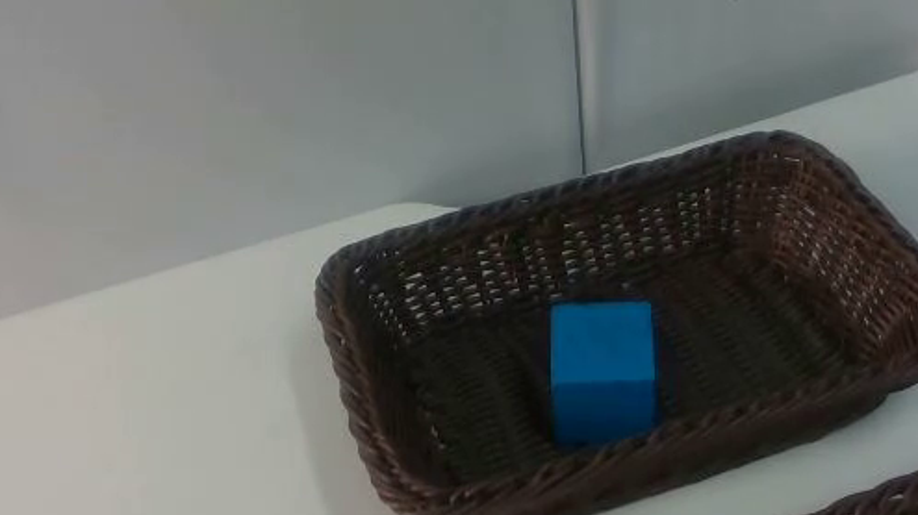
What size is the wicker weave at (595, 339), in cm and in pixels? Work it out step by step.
Physical size ≈ 29.4 cm
Opposite edges: (349, 416), (912, 240)
Apparent size = √((912 − 349)² + (416 − 240)²) = 590 px
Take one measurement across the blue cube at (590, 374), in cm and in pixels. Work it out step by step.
Physical size ≈ 4.8 cm
Opposite edges: (551, 374), (655, 374)
Apparent size = 655 − 551 = 104 px
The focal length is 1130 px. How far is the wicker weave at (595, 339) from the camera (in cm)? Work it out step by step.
Distance from the camera = focal length × physical size ÷ apparent size = 1130 × 29.4 ÷ 590 = 56.3 cm
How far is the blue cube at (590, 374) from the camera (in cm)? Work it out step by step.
Distance from the camera = focal length × physical size ÷ apparent size = 1130 × 4.8 ÷ 104 = 52.2 cm
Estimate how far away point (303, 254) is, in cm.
70.4
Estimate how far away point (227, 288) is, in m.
0.69
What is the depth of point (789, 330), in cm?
61.4
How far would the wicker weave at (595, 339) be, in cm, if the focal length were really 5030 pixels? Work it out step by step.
Distance from the camera = focal length × physical size ÷ apparent size = 5030 × 29.4 ÷ 590 = 250.6 cm
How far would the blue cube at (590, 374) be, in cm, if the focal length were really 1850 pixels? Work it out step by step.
Distance from the camera = focal length × physical size ÷ apparent size = 1850 × 4.8 ÷ 104 = 85.4 cm
